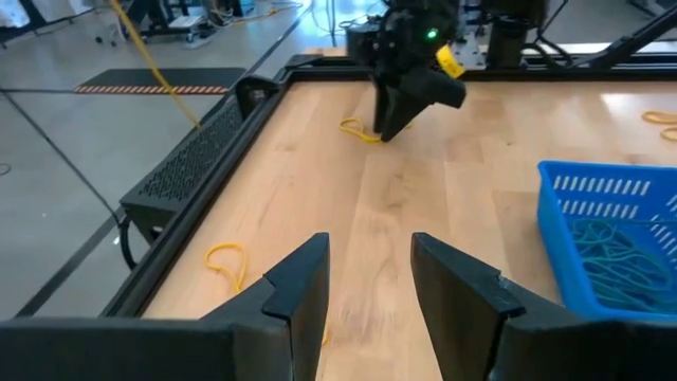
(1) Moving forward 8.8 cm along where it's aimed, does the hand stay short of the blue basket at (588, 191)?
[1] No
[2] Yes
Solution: [2]
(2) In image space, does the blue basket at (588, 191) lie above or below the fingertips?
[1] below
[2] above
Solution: [2]
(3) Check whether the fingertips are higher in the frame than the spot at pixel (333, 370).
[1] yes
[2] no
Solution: [1]
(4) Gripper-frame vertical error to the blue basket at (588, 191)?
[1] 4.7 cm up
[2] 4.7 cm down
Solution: [2]
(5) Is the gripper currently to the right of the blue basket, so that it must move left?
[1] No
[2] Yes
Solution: [1]
